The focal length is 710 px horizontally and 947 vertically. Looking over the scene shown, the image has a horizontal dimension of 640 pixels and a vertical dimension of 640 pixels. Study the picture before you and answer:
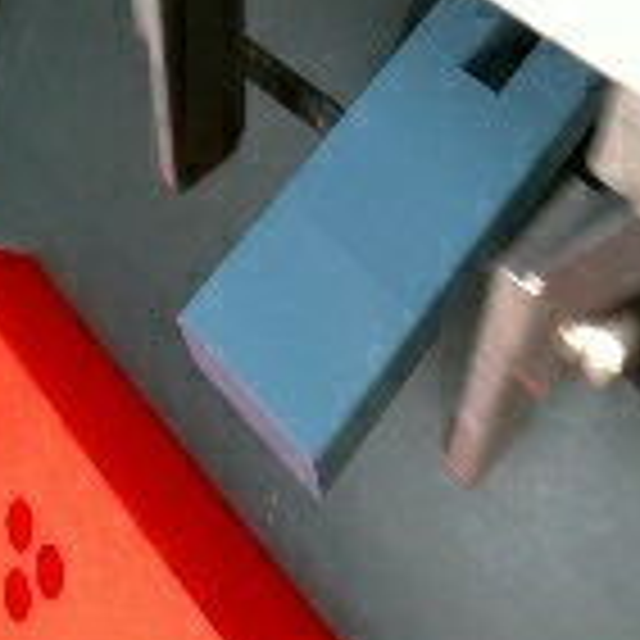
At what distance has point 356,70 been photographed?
0.829 feet

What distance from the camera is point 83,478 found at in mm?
240

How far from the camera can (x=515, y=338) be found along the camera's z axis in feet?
0.39

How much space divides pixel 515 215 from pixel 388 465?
98 mm

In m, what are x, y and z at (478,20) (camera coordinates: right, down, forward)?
(0.037, -0.052, 0.174)

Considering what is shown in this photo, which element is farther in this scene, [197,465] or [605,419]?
[197,465]

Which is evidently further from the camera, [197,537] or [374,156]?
[197,537]

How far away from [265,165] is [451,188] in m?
0.13

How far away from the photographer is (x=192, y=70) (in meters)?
0.14

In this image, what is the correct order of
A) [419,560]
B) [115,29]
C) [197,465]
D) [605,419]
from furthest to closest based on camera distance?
[115,29], [197,465], [419,560], [605,419]

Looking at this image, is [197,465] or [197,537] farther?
[197,465]

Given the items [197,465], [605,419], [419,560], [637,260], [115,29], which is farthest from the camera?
[115,29]

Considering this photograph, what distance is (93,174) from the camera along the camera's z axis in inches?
12.36

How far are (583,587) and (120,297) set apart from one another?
0.20 metres

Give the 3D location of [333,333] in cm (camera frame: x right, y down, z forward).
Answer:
(0.3, 0.2, 14.3)

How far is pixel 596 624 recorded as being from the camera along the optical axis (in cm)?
20.4

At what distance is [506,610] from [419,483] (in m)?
0.04

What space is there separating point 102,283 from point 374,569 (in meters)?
0.15

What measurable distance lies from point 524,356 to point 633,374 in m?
0.04

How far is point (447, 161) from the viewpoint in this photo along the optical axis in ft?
0.52

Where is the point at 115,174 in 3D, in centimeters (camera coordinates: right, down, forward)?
(-8.8, -4.6, 30.7)

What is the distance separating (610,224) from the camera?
10.3 cm

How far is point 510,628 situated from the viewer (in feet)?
0.71
